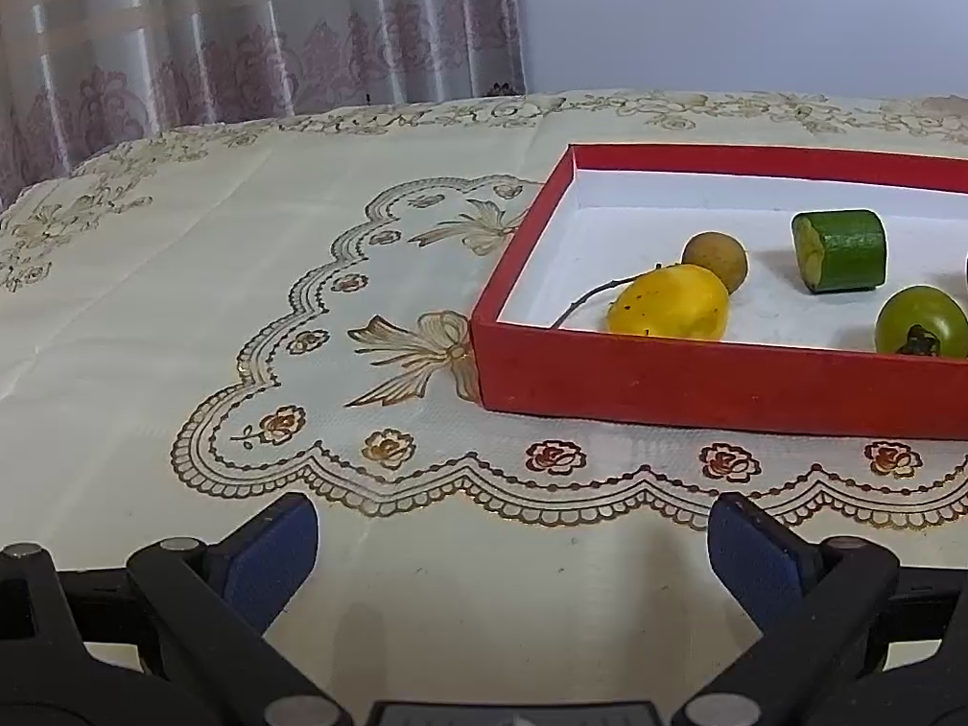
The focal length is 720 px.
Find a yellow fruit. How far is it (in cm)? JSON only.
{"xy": [682, 301], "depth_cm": 23.7}
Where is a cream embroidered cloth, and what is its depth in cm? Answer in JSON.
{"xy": [208, 322], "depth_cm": 30.8}
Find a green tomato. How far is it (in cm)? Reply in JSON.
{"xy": [932, 310], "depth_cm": 20.9}
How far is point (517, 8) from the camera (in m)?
1.287
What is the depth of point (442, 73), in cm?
125.0
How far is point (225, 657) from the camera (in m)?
0.069
